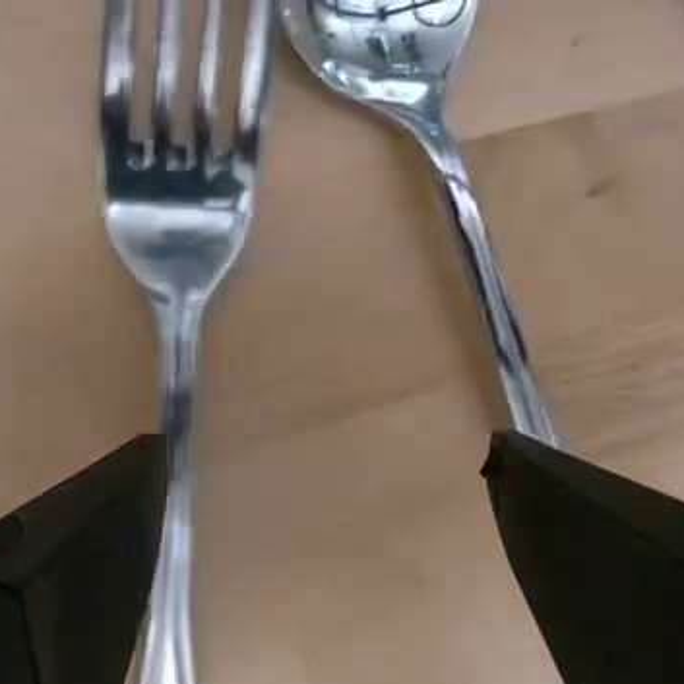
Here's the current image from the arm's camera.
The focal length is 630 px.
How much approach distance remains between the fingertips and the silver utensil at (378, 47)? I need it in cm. 2.3 centimetres in the pointing direction.
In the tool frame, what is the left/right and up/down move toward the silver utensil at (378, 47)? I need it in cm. You'd move 1.0 centimetres right and 6.8 centimetres up.
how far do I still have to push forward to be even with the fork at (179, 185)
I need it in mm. About 15 millimetres.
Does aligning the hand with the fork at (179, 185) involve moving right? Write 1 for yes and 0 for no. 0
